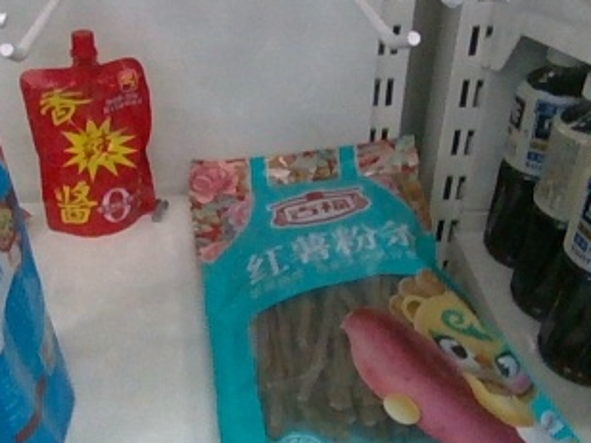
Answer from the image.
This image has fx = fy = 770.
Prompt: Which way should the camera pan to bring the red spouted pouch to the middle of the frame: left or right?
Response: left

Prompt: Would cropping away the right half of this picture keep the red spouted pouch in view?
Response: yes

